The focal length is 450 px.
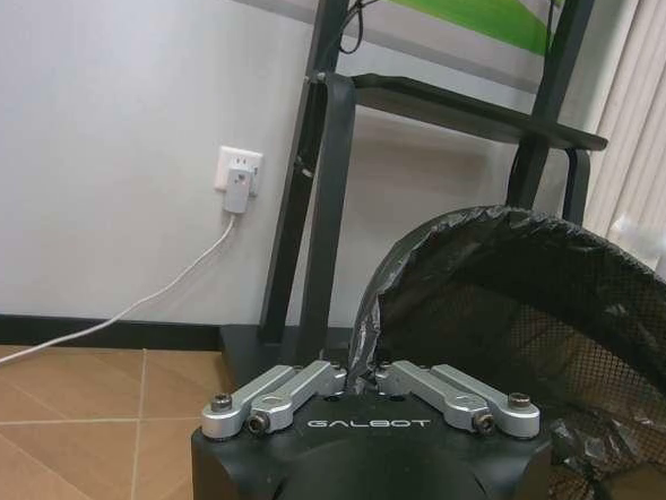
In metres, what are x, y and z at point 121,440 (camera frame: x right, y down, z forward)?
(-0.318, 0.287, 0.659)

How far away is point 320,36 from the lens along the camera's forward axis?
2.412 feet

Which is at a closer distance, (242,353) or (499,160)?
(242,353)

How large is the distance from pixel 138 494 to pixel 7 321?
46.2 cm

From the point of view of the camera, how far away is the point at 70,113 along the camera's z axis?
0.766 m

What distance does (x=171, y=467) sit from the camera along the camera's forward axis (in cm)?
62.9

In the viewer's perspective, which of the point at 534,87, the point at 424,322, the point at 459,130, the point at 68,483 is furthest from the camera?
the point at 534,87

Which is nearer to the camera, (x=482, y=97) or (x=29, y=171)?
(x=29, y=171)

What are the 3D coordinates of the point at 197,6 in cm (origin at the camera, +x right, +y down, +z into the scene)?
(-24.0, -43.1, 78.3)

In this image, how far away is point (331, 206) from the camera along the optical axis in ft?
2.176

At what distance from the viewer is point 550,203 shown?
1.040 m

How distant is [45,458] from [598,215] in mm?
1169

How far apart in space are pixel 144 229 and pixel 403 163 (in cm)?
56.1

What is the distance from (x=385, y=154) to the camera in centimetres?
97.4

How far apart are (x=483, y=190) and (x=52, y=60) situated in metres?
0.924

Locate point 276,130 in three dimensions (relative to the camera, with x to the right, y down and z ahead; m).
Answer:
(-0.113, -0.238, 0.889)

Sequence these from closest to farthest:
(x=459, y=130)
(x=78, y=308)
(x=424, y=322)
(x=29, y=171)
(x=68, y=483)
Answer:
(x=424, y=322) < (x=68, y=483) < (x=29, y=171) < (x=78, y=308) < (x=459, y=130)

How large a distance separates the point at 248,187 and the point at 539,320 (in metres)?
0.679

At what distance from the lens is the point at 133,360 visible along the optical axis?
0.870m

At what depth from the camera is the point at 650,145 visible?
3.398 ft

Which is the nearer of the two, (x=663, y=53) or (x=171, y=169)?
(x=171, y=169)

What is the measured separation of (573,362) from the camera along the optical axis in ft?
0.902

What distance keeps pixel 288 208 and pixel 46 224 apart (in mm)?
443
